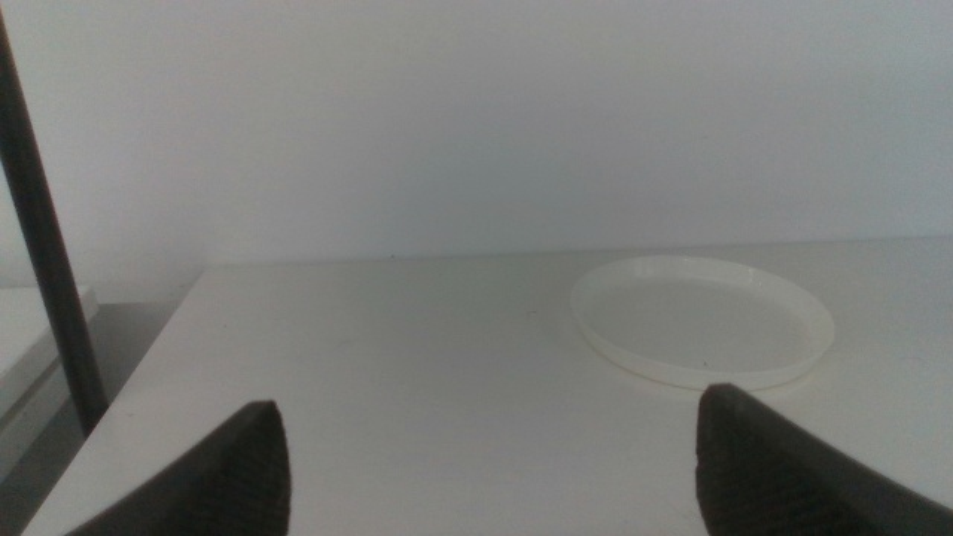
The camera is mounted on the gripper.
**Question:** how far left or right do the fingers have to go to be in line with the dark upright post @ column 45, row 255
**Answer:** Left: 261 millimeters.

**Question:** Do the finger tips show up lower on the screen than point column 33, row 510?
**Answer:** No.

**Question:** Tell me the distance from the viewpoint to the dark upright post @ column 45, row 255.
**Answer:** 404 millimeters.

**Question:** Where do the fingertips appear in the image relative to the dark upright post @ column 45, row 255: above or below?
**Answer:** Below.

